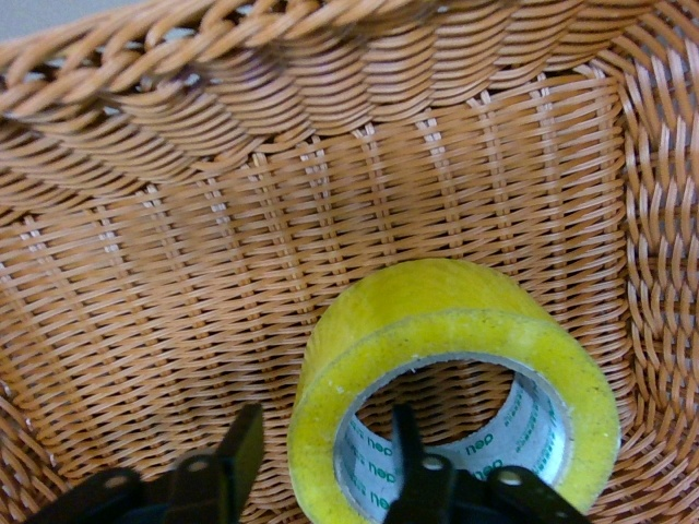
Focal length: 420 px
Measured point to point, the tape @ (437, 317) and the spot at pixel (92, 54) are 0.117 meters apart.
Comparing the tape @ (437, 317) and the spot at pixel (673, 451), the smaller distance from the camera belongs to the tape @ (437, 317).
From where the picture was taken, the spot at pixel (92, 54) is about 0.108 meters away.
For the spot at pixel (339, 316) versus the spot at pixel (330, 358), the deeper object is the spot at pixel (339, 316).
Measured from the camera, the spot at pixel (563, 435) is 0.146 meters away.
In this image, the depth of the spot at pixel (40, 431) is roughly 0.189 meters.
